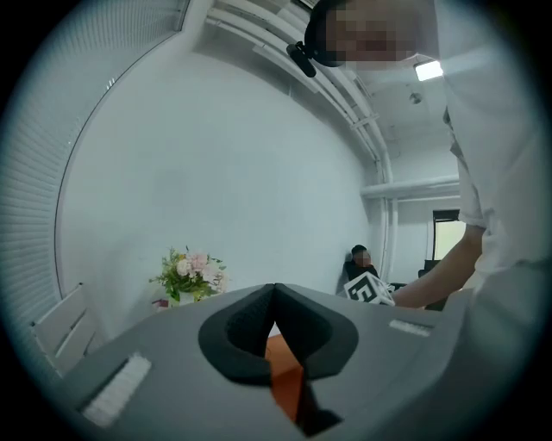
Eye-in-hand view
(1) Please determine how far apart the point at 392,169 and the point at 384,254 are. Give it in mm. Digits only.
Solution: 1254
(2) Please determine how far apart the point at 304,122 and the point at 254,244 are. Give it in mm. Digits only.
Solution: 1245
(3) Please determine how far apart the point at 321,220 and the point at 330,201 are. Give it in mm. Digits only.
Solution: 251
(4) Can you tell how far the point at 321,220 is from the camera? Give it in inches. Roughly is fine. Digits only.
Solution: 47
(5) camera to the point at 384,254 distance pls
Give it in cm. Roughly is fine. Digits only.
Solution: 157
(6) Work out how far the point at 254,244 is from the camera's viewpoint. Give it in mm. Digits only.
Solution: 834
